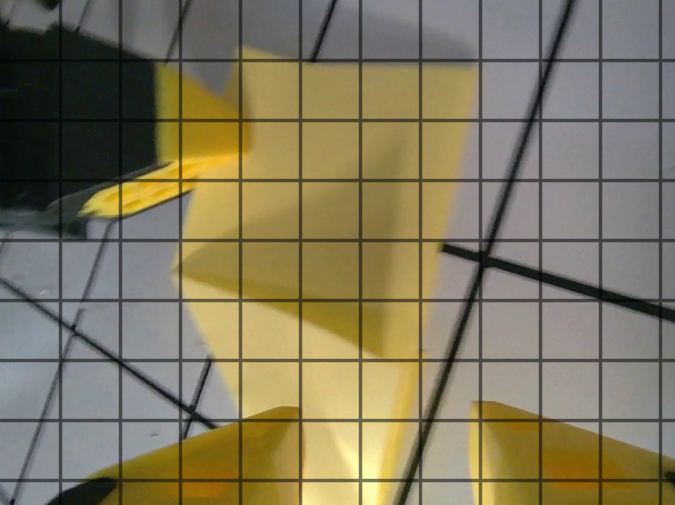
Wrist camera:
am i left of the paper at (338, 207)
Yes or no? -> No
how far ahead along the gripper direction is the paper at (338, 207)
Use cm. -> Around 9.5 cm
